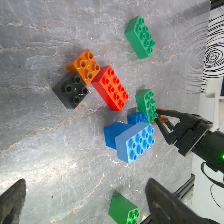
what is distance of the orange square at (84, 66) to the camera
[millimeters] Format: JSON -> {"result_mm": 151}
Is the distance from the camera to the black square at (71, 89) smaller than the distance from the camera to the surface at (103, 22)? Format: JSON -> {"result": true}
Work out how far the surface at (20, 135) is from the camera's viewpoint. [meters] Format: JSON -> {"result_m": 0.12}
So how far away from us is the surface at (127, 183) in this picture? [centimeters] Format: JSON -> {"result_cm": 28}
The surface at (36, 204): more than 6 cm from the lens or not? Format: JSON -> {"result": true}
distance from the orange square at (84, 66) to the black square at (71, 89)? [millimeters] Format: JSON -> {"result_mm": 34}
